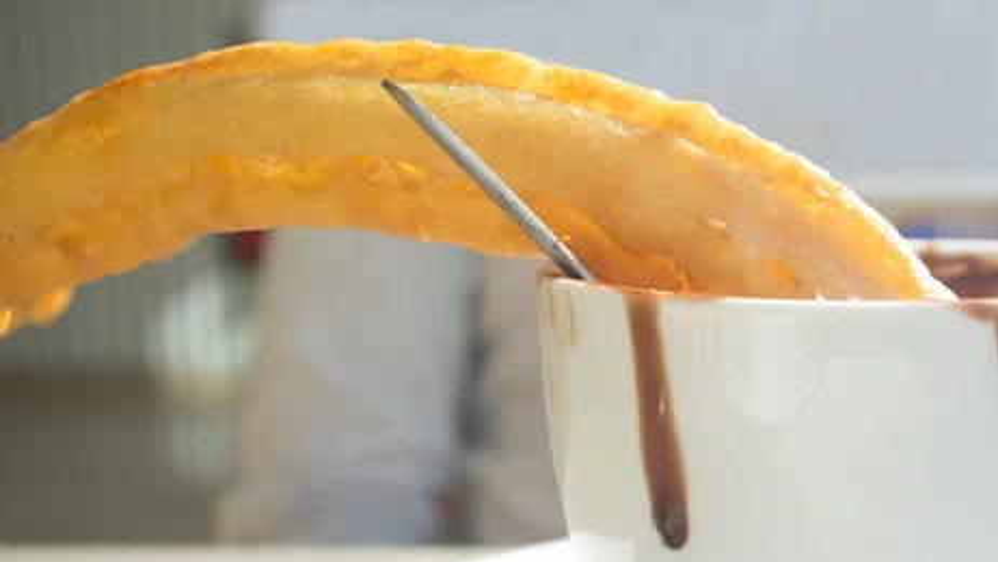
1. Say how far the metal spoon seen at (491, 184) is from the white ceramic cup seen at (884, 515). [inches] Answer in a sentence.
Taking depth into account, the metal spoon seen at (491, 184) and the white ceramic cup seen at (884, 515) are 2.5 inches apart.
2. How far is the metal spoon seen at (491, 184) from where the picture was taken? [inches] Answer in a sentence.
Relative to the camera, the metal spoon seen at (491, 184) sits at a depth of 9.0 inches.
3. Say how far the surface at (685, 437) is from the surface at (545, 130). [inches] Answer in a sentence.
As the crow flies, the surface at (685, 437) to the surface at (545, 130) is 1.7 inches.
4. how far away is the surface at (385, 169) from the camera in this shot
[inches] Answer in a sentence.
The picture puts the surface at (385, 169) at a depth of 9.6 inches.
